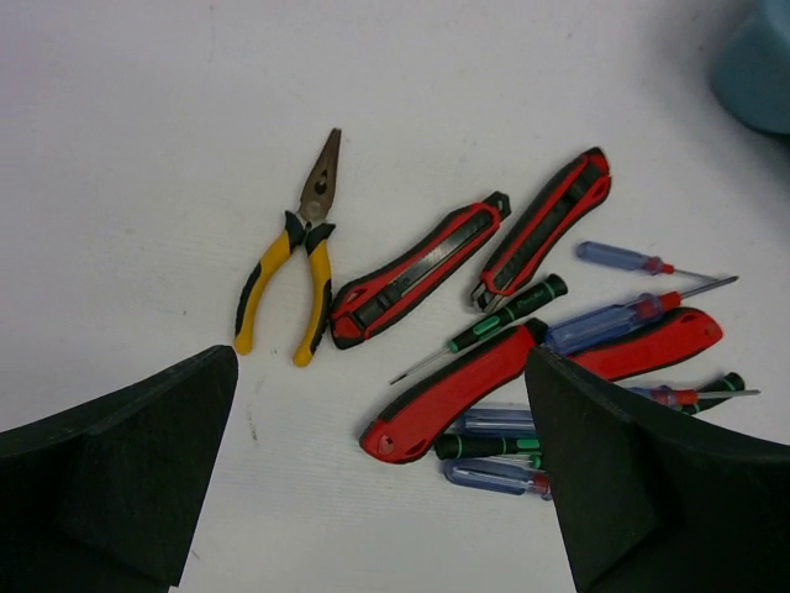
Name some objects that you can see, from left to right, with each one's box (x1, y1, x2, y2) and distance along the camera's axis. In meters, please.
yellow black pliers: [235, 128, 341, 367], 0.318 m
red black utility knife: [330, 193, 511, 350], 0.313 m
red black utility knife: [359, 308, 723, 463], 0.314 m
green black screwdriver: [390, 274, 568, 384], 0.350 m
green black screwdriver: [433, 434, 541, 463], 0.327 m
blue screwdriver: [442, 458, 552, 500], 0.336 m
blue screwdriver: [457, 372, 755, 439], 0.339 m
red black utility knife: [472, 147, 611, 313], 0.356 m
blue screwdriver: [544, 275, 738, 356], 0.356 m
blue screwdriver: [575, 241, 715, 282], 0.366 m

